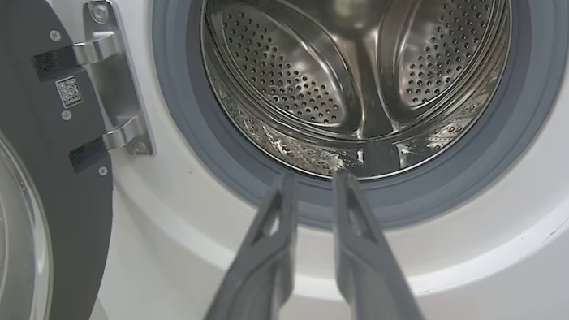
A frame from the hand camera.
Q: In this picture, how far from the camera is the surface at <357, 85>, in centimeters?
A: Roughly 74.2 centimeters
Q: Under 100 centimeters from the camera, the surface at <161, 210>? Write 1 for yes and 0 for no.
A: 1
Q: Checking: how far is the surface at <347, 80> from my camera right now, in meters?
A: Roughly 0.741 meters
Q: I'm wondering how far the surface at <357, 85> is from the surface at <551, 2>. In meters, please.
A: Roughly 0.465 meters
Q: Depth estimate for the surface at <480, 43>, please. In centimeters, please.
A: Roughly 67.9 centimeters
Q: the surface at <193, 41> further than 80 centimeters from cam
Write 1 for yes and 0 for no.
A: 0
